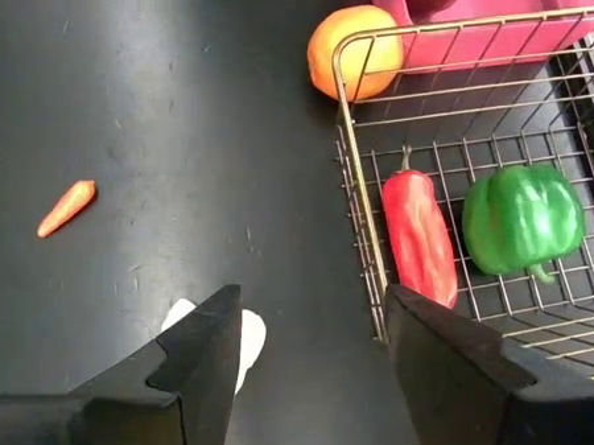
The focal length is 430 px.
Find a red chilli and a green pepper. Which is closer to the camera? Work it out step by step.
Red chilli: at (421, 238), depth ≈ 32.7 cm
Green pepper: at (522, 217), depth ≈ 29.6 cm
Comparison: 29.6 < 32.7
Closer to the camera: green pepper
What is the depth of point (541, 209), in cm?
29.5
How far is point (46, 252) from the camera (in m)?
0.331
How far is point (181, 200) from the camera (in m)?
0.350
